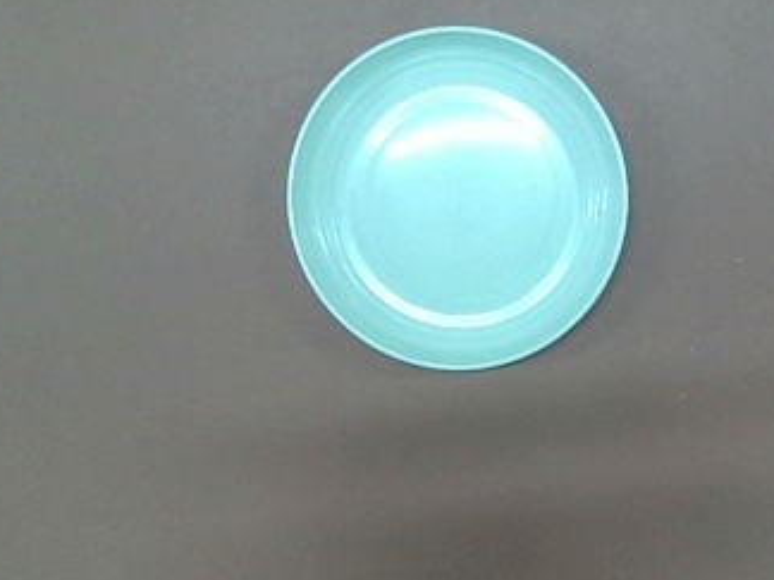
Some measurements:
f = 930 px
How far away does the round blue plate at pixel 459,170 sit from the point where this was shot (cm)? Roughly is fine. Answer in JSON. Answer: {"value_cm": 55}
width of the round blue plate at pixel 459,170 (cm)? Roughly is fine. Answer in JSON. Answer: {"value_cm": 20}
